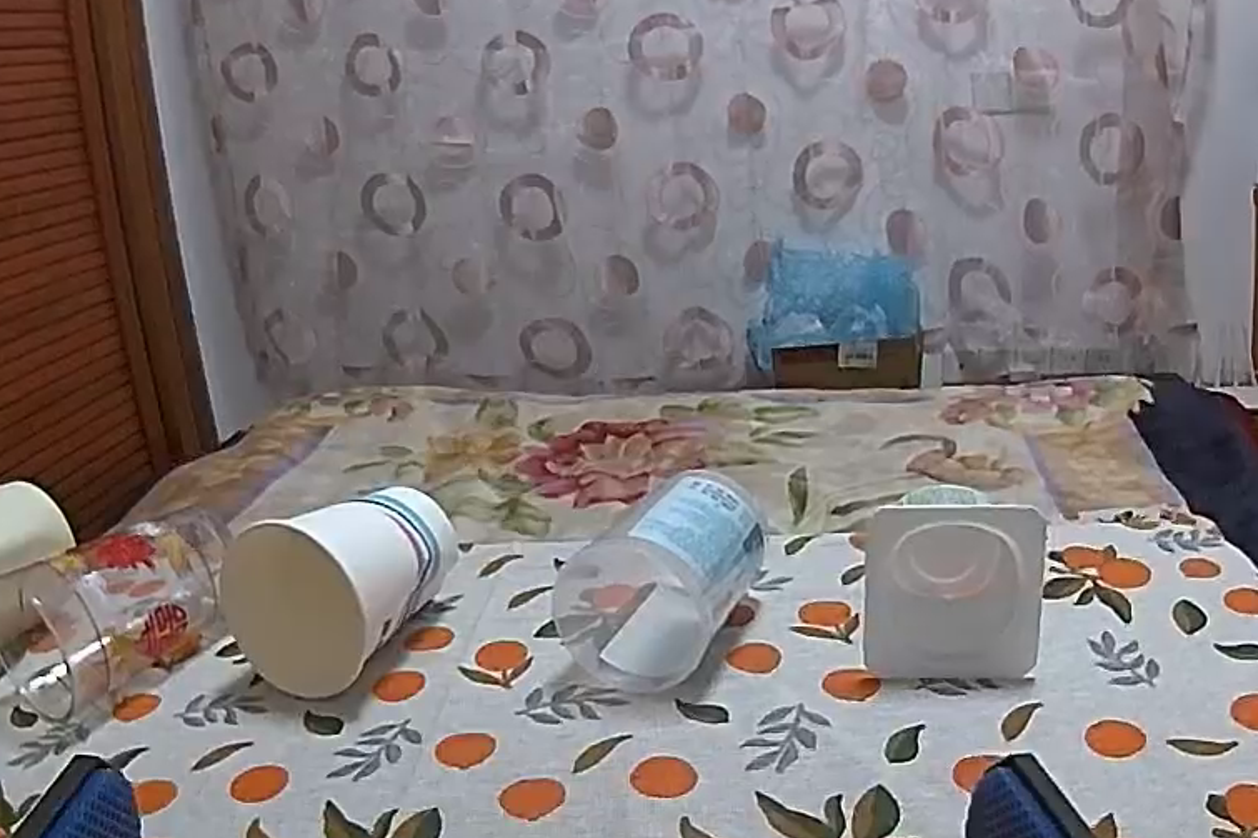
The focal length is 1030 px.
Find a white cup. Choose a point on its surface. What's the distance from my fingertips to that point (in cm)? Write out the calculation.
Where the fingertips would meet: at (563, 764), depth ≈ 12.9 cm
White cup: at (330, 582), depth ≈ 36.3 cm
Ahead = object depth - fingertip depth = 36.3 - 12.9 = 23.4 cm
Right of the fingertips ≈ -8.2 cm
Down from the fingertips ≈ 0.0 cm
Straight-line distance = √(ahead² + right² + down²) = √(23.4² + (-8.2)² + 0.0²) = 24.8 cm
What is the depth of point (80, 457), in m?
1.311
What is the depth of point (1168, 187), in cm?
184.2
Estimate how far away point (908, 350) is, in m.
1.971
